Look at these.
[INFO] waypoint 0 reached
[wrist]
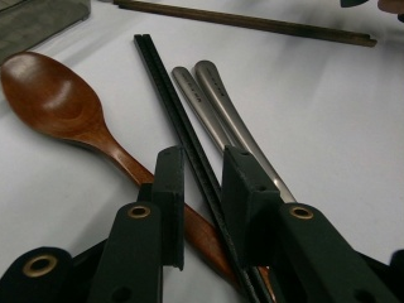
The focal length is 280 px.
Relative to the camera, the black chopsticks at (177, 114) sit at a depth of 0.16 m.
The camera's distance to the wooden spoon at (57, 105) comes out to 0.14 m.
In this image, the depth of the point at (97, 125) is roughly 0.14 m.
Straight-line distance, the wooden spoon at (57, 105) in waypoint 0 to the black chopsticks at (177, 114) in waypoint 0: 0.07 m.
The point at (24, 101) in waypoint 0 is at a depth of 0.13 m.
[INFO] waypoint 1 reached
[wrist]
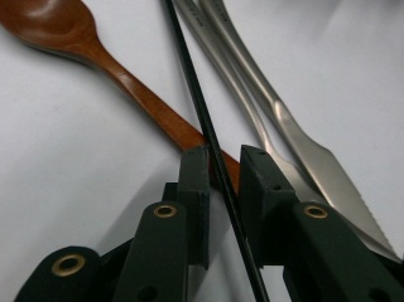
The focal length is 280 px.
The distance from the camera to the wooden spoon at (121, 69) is 0.13 m.
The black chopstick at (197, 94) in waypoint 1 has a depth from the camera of 0.14 m.
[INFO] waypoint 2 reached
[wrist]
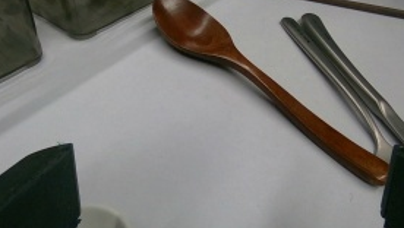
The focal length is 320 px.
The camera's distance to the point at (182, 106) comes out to 0.18 m.
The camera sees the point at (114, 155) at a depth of 0.15 m.
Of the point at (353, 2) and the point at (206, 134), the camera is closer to the point at (206, 134).
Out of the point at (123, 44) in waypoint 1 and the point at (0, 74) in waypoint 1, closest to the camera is the point at (0, 74) in waypoint 1.
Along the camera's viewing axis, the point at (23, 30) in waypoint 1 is 0.13 m out.
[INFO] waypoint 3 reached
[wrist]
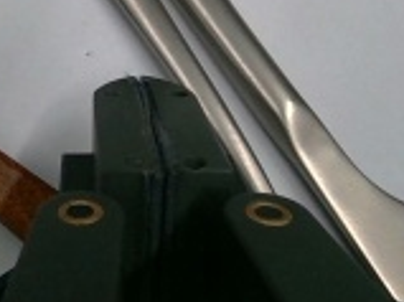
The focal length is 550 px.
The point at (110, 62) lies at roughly 0.13 m from the camera.
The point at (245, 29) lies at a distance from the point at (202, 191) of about 0.07 m.
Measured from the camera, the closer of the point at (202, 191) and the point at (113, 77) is the point at (202, 191).
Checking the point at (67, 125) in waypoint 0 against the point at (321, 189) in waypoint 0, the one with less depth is the point at (67, 125) in waypoint 0.
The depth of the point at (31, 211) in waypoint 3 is 0.10 m.
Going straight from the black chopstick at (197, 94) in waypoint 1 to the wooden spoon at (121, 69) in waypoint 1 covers 0.04 m.
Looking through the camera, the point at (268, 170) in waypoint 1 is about 0.08 m away.
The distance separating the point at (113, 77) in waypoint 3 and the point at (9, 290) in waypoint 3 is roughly 0.08 m.
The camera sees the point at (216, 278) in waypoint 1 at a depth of 0.10 m.
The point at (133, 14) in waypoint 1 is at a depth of 0.17 m.
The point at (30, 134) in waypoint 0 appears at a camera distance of 0.14 m.
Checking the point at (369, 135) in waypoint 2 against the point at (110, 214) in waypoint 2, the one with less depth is the point at (110, 214) in waypoint 2.
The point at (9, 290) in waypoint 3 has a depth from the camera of 0.06 m.
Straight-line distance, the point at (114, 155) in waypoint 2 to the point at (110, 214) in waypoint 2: 0.03 m.
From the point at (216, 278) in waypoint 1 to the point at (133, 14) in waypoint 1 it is 0.15 m.
